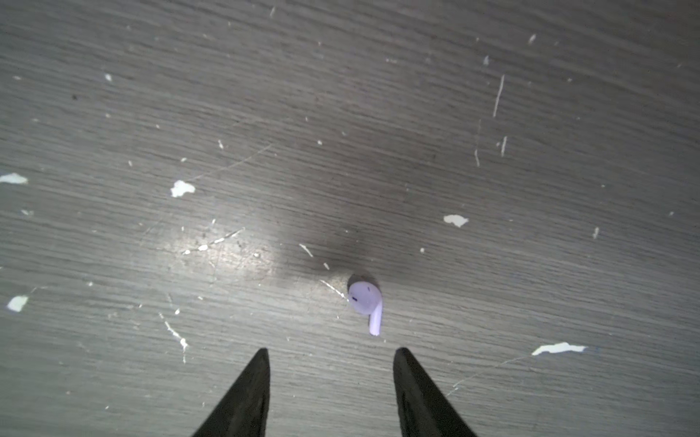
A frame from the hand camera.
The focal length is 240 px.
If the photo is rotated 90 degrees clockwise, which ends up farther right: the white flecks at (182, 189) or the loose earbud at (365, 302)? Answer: the white flecks
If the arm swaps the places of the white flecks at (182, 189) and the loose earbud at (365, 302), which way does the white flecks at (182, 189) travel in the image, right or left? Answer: right
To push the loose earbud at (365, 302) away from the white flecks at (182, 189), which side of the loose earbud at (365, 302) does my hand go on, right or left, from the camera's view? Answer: left
